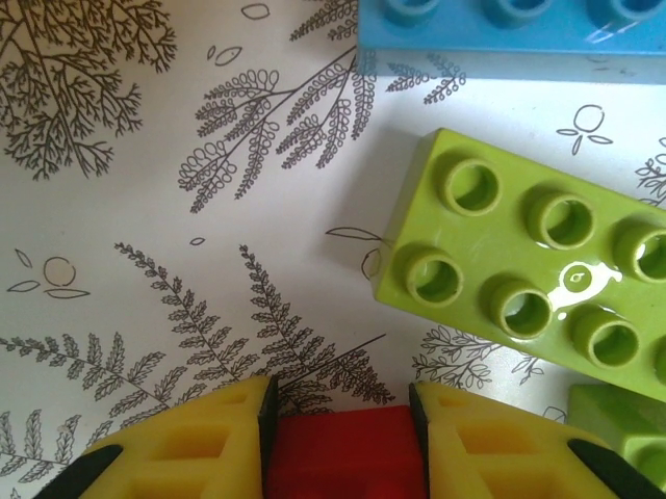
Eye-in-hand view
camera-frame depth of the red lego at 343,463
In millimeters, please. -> The red lego at 343,463 sits about 76 mm away.
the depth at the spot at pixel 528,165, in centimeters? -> The camera is 7 cm from the spot at pixel 528,165.
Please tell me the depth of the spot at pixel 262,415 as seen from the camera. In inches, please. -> Looks like 3 in.
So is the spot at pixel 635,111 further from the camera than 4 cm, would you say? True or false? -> true
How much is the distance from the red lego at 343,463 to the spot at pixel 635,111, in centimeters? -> About 9 cm.
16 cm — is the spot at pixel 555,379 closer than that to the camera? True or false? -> true
